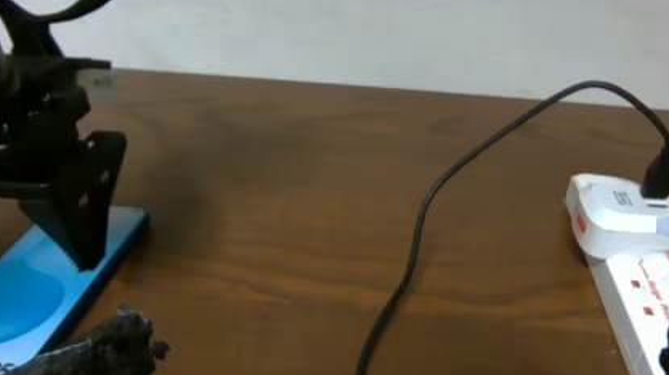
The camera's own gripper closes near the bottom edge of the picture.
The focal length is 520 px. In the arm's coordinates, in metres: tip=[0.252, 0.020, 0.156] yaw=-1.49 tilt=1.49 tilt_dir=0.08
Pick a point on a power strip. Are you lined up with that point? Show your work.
Power strip: at (632, 229)
Where the gripper would land if lowered vertically: below the image
Error right in the image: about 0.150 m
Error up in the image: about 0.198 m
Image right, in the arm's axes = (cos(yaw), sin(yaw)) = (cos(-1.49), sin(-1.49)) = (0.081, -0.997)
Image up, in the arm's axes = (-sin(yaw), cos(yaw)) = (0.997, 0.081)
Move = error right * image right + error up * image up = 0.150 * (0.081, -0.997) + 0.198 * (0.997, 0.081) = (0.210, -0.134) m
Goal = tip + move = (0.252, 0.020) + (0.210, -0.134) = (0.462, -0.114) m
Distance to move = sqrt(0.210^2 + (-0.134)^2) = 0.249 m
Lined up (within 0.02 m)? 0.249 >= 0.02, so no
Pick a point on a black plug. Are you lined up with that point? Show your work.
Black plug: at (661, 172)
Where the gripper would land if lowered vertically: below the image
Error right in the image: about 0.169 m
Error up in the image: about 0.219 m
Image right, in the arm's axes = (cos(yaw), sin(yaw)) = (cos(-1.49), sin(-1.49)) = (0.081, -0.997)
Image up, in the arm's axes = (-sin(yaw), cos(yaw)) = (0.997, 0.081)
Move = error right * image right + error up * image up = 0.169 * (0.081, -0.997) + 0.219 * (0.997, 0.081) = (0.232, -0.151) m
Goal = tip + move = (0.252, 0.020) + (0.232, -0.151) = (0.484, -0.131) m
Distance to move = sqrt(0.232^2 + (-0.151)^2) = 0.277 m
Lined up (within 0.02 m)? 0.277 >= 0.02, so no
